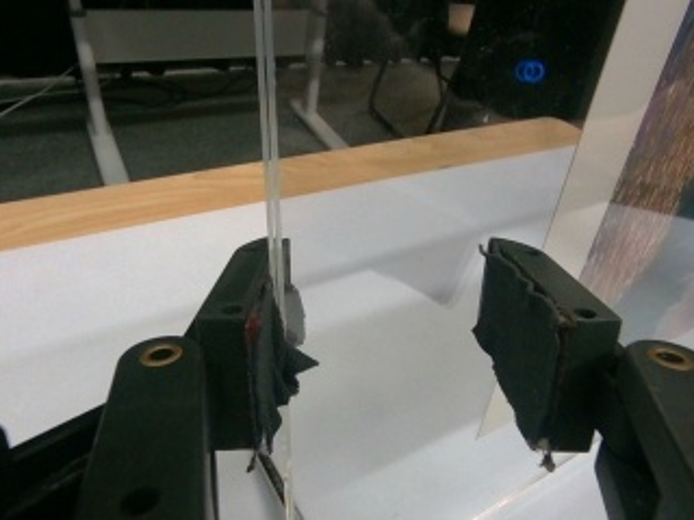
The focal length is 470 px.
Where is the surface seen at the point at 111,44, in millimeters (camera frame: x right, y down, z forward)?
(-729, -670, 1445)

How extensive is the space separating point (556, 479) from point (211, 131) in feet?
5.58

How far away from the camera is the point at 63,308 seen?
0.25 meters

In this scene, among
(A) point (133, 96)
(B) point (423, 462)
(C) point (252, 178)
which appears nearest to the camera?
(B) point (423, 462)

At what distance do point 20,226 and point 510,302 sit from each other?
0.34m

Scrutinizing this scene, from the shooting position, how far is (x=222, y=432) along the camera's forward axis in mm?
78

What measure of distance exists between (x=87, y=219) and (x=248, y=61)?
1948mm

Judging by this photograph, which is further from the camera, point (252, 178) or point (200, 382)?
point (252, 178)

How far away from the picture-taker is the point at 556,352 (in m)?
0.07

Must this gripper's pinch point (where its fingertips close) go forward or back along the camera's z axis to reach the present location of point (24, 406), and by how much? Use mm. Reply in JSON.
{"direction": "forward", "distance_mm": 94}

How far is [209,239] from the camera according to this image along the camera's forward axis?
0.31 metres

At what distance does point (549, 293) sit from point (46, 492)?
8.0 cm

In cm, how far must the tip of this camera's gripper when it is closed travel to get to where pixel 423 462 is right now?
13.3

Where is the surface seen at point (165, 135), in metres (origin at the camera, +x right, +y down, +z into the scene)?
(-0.632, -0.435, 1.635)

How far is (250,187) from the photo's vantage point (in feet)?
1.29

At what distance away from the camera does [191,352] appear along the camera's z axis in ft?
0.23

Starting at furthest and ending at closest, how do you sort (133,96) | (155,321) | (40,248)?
(133,96) → (40,248) → (155,321)

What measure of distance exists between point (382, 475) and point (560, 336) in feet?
0.49

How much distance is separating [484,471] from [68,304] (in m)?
0.23

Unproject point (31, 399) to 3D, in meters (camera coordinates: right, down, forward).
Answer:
(-0.141, 0.063, 0.208)

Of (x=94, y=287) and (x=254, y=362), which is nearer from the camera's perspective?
(x=254, y=362)

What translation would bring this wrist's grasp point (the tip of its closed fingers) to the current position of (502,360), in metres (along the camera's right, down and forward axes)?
(0.022, 0.018, -0.018)

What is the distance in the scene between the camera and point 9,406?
205 millimetres

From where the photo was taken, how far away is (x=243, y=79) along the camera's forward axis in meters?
2.10

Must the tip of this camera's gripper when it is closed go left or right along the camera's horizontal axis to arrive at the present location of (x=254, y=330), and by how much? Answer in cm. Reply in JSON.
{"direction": "left", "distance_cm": 2.4}

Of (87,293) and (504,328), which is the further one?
(87,293)

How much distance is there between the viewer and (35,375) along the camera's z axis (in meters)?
0.22
